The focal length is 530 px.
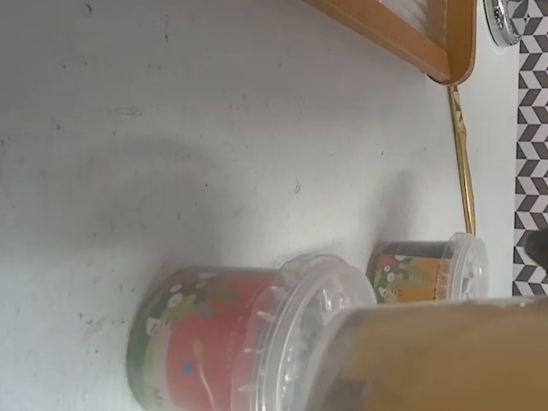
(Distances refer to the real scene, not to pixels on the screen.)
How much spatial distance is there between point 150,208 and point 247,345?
66 mm

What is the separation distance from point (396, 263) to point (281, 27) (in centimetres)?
15.7

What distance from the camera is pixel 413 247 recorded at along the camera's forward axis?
1.130 ft

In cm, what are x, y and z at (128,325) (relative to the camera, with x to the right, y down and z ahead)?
(-4.7, 4.0, 22.0)

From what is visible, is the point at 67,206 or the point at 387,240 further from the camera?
the point at 387,240

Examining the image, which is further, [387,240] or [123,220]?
[387,240]

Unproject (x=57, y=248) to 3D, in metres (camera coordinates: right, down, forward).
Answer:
(-0.062, 0.012, 0.195)

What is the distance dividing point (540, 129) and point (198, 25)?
2.093 ft

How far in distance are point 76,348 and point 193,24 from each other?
117 millimetres

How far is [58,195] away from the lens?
194 mm

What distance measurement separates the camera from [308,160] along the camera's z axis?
303 millimetres

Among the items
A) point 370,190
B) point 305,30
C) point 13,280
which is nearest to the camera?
point 13,280

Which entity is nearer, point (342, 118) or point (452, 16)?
point (342, 118)

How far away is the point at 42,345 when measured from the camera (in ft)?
0.637

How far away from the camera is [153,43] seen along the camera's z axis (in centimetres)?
21.6

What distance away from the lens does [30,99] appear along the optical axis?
18.4 centimetres

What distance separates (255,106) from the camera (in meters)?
0.265

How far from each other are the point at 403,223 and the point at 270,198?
17.2cm

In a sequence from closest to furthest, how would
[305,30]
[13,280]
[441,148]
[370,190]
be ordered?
[13,280]
[305,30]
[370,190]
[441,148]

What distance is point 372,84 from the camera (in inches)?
14.32

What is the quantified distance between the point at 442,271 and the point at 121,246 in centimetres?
19.1

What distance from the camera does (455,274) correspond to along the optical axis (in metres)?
0.324

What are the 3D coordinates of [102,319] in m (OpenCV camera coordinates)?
(-0.053, 0.036, 0.211)
